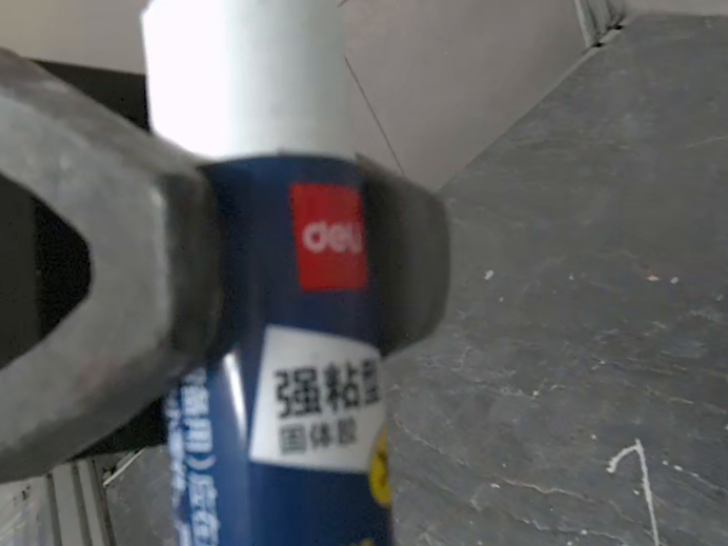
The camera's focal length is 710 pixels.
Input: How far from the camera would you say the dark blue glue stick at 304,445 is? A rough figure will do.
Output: It's roughly 67 millimetres from the lens.
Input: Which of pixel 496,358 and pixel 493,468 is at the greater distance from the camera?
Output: Pixel 496,358 is farther.
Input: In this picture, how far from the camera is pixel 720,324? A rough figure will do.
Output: About 449 millimetres.
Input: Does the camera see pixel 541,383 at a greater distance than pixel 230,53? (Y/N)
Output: Y
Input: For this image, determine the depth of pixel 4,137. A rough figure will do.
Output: I'd say 81 millimetres.
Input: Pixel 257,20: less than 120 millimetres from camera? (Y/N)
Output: Y
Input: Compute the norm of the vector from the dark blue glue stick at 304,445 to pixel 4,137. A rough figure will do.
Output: It comes to 49 millimetres.
